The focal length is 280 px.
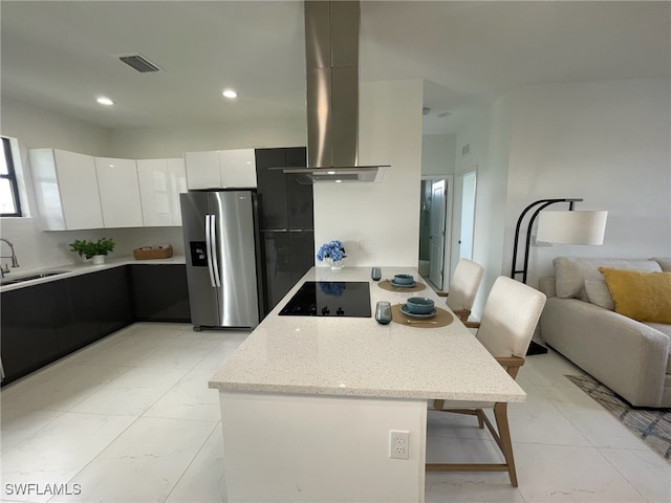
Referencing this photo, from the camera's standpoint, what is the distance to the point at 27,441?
5.94 feet

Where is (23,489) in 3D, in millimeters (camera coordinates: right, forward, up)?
(-1677, 1497, -1282)

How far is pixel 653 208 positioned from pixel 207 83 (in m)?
4.58

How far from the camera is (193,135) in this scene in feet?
13.0

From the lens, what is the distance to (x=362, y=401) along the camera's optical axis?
988mm

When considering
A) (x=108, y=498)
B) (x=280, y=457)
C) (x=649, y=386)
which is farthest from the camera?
(x=649, y=386)

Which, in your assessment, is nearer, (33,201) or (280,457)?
(280,457)

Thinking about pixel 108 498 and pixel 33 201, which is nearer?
pixel 108 498

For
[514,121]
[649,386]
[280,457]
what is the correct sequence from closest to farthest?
[280,457], [649,386], [514,121]

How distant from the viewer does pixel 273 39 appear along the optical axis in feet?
6.44

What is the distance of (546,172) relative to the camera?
2.90 m

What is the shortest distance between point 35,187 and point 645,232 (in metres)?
6.49

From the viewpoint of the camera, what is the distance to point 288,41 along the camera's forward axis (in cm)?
199

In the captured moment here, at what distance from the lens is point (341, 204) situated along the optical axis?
291 centimetres

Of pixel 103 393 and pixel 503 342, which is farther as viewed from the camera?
pixel 103 393

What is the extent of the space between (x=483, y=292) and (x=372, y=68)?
294 centimetres

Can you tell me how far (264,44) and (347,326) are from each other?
6.78ft

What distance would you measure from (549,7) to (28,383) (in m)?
4.83

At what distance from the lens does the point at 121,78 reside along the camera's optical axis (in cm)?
253

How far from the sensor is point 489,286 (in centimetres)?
344

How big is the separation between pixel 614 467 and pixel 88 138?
19.7ft

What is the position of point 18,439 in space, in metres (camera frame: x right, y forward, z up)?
(-2.08, 1.83, -1.24)

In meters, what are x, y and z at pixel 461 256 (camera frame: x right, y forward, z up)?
(2.03, 4.46, -0.08)
